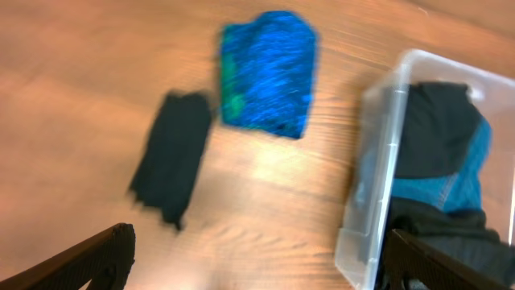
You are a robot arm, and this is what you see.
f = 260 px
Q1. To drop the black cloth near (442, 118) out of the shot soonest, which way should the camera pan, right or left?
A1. left

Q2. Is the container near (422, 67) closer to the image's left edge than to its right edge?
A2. no

